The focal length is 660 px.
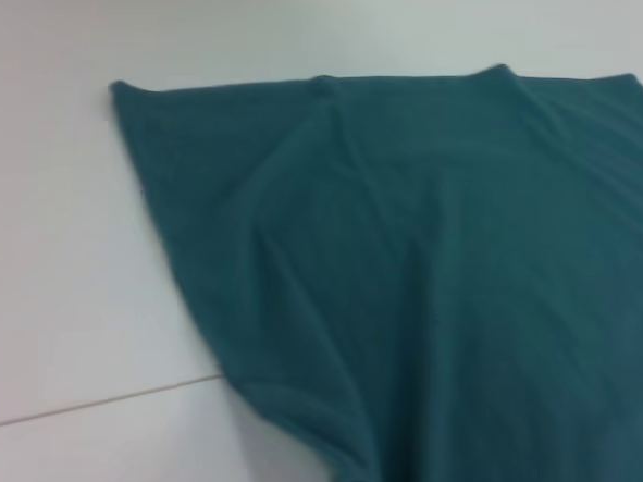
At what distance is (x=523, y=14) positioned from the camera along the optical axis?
0.80 metres

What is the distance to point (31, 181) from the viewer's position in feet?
1.45

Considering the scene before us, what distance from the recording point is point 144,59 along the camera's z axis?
1.924ft

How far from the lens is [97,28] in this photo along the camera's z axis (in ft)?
2.02

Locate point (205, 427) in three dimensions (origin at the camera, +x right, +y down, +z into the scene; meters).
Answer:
(-0.057, 0.092, 0.327)

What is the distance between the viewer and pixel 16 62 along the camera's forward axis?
550mm

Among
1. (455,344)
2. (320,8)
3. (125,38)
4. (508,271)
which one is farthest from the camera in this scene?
(320,8)

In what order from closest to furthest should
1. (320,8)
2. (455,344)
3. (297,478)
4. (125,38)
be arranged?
1. (297,478)
2. (455,344)
3. (125,38)
4. (320,8)

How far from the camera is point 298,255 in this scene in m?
0.43

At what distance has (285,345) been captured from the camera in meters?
0.37

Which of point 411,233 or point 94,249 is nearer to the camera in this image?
point 94,249

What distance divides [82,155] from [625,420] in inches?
15.17

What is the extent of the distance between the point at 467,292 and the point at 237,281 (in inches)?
5.74

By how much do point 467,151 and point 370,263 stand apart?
0.17m

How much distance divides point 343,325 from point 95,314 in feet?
0.46

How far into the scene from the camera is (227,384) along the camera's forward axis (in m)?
0.35

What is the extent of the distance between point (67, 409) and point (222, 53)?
1.281 feet

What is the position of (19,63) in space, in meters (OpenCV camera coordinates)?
(-0.249, -0.146, 0.549)

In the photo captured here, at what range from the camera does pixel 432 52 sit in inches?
26.96

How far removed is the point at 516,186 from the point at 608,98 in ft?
0.68

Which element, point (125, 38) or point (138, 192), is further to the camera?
point (125, 38)

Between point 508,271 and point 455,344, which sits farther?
point 508,271

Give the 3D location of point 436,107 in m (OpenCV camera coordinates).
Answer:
(0.103, -0.120, 0.598)
